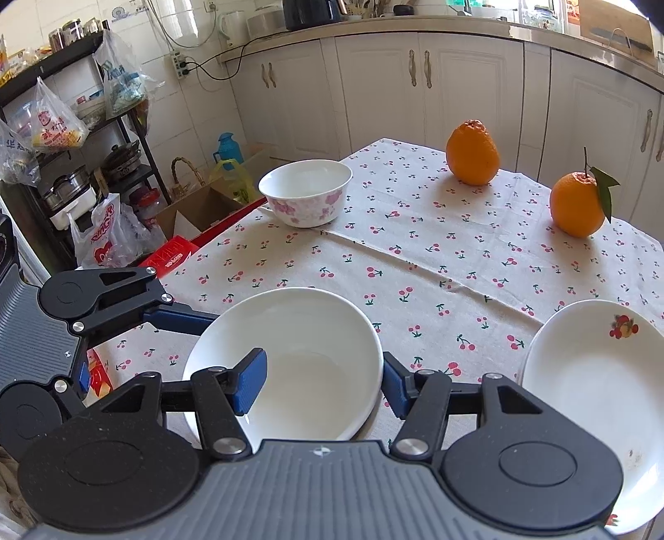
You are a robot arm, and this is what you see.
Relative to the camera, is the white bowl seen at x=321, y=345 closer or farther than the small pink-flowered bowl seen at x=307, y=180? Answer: Closer
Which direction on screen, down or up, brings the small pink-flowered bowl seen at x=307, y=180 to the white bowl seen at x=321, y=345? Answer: Down
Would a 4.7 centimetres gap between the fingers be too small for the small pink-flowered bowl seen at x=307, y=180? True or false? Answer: True
